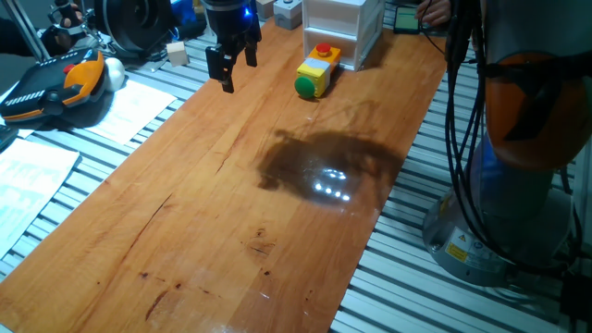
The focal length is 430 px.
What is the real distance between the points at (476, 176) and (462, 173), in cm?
2.7
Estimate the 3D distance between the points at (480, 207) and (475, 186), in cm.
3.4
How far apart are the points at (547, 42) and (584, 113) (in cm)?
9.2
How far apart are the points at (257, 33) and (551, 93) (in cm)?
53.0
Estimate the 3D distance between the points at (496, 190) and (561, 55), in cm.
26.3
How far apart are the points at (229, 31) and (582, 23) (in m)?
0.50
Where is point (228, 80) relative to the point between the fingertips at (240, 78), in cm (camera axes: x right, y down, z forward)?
-1.5, 1.6, -5.3
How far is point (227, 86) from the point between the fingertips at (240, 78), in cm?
5.9
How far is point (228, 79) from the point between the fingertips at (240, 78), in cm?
6.0
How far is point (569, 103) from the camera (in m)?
0.47
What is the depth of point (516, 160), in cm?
51.9
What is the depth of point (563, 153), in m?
0.49
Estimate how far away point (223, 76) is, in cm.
75.6
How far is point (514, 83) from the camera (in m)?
0.49
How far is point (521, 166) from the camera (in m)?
0.52
